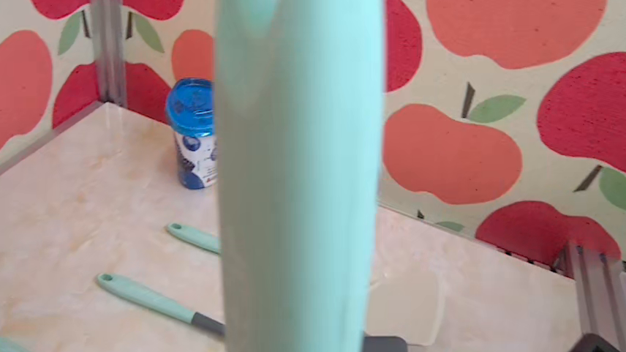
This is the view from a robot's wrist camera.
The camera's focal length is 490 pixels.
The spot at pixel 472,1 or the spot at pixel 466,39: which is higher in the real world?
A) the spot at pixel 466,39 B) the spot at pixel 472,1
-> B
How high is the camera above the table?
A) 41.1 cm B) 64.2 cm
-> A
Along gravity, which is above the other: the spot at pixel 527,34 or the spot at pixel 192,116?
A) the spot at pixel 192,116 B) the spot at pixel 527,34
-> B
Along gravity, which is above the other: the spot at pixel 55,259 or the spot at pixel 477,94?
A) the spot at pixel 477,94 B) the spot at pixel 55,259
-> A
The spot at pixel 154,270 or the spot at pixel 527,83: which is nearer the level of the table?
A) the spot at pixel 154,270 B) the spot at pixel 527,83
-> A
